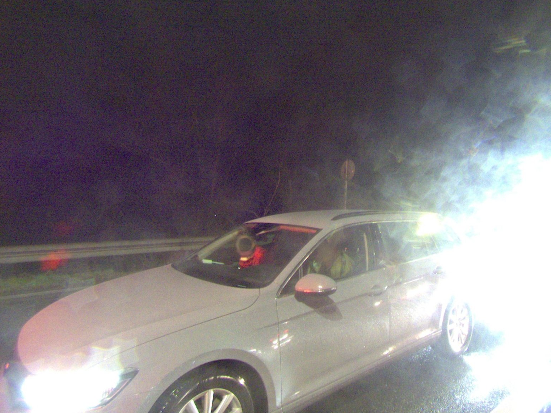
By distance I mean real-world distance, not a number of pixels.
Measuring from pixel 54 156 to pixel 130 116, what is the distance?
11.5 ft

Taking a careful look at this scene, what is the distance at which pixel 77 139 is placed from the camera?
14.4 metres

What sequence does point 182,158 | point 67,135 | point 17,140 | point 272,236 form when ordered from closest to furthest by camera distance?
point 272,236 → point 67,135 → point 182,158 → point 17,140

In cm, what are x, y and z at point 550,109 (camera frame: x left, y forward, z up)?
(-3407, 4169, 1157)

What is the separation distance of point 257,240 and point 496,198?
108 feet

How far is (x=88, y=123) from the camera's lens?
48.0 ft

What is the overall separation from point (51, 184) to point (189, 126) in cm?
4600

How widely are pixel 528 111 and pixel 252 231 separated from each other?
52896 mm

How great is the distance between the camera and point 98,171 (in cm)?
1376

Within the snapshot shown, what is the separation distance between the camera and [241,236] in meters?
3.47

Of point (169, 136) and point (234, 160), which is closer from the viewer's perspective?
point (169, 136)

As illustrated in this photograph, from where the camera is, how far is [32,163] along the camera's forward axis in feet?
255

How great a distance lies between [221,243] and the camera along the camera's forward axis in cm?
359

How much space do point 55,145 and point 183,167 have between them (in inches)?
198

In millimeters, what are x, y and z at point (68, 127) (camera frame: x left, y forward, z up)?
(8091, 14210, 2965)

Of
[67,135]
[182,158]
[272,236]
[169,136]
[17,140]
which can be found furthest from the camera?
[17,140]

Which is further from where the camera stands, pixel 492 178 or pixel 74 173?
pixel 492 178

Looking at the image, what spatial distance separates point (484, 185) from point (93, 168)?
29.9m

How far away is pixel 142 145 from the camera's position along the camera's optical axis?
15775 millimetres

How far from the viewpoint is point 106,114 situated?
14.5 m

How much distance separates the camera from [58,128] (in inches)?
560

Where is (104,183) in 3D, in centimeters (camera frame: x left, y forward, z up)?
(645, 1371, 85)

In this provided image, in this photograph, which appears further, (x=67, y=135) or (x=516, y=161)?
(x=516, y=161)
